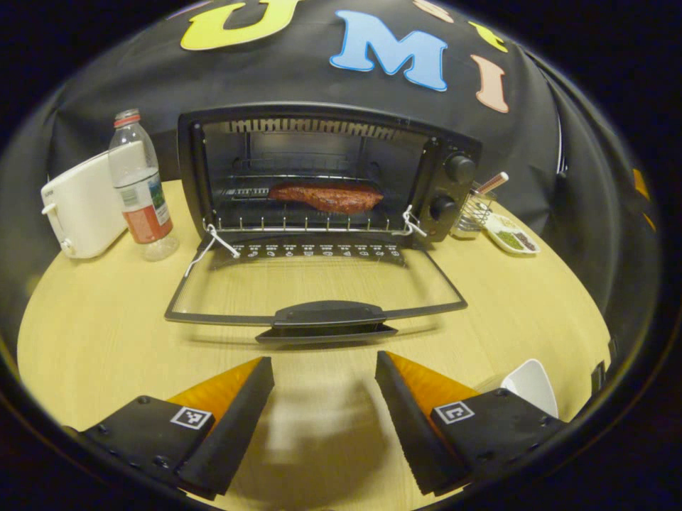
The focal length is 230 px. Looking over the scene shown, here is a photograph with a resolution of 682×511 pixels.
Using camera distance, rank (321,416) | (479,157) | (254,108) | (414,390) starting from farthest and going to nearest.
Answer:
(479,157), (254,108), (321,416), (414,390)

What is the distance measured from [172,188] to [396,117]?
20.88 inches

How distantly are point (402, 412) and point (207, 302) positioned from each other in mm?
216

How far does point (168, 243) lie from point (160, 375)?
0.208 m

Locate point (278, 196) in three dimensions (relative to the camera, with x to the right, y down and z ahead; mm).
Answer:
(-74, -81, 258)

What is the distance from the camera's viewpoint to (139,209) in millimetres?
187

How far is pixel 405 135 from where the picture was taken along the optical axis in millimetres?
219

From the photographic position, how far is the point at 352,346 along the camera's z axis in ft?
0.650

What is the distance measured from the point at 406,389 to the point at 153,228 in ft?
1.065

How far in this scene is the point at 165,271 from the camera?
234 mm

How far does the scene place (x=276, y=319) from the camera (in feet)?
0.524

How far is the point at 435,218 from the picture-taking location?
28.7 centimetres

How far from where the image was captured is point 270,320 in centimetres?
15.9

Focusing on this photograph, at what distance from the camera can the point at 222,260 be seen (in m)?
0.263

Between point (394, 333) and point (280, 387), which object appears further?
point (394, 333)

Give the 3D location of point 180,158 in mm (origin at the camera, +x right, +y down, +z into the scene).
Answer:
(-171, -123, 180)

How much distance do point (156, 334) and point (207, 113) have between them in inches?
10.29

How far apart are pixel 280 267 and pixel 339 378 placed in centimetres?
16.3

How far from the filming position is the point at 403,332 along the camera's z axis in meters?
0.219

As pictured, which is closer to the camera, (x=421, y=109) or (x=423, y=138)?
(x=423, y=138)

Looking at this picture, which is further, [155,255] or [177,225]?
[177,225]

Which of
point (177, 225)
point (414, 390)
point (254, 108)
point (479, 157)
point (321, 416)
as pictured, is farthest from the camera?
point (177, 225)

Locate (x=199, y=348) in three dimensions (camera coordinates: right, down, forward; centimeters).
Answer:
(-12.9, 10.0, 16.5)
